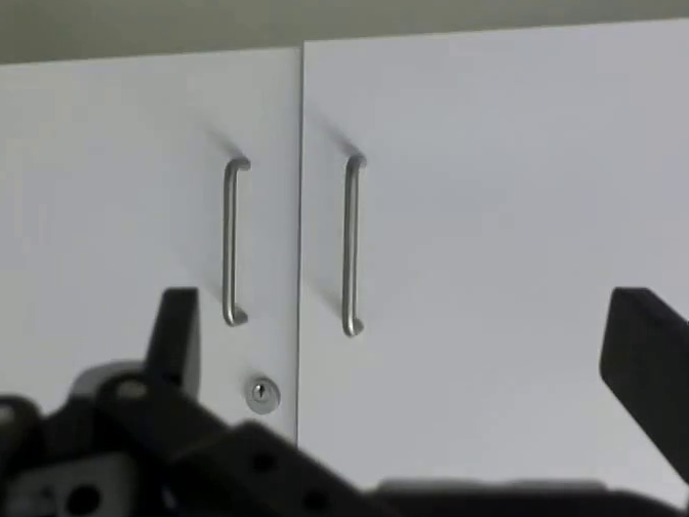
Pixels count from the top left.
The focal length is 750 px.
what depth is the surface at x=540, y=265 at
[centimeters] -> 45.2 centimeters
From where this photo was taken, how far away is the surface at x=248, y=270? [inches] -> 19.6 inches
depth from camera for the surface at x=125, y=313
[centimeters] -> 52.5 centimeters
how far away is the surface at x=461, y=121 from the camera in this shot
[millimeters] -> 457 millimeters
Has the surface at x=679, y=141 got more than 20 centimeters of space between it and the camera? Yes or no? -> yes
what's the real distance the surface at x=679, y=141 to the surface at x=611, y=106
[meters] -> 0.039 meters
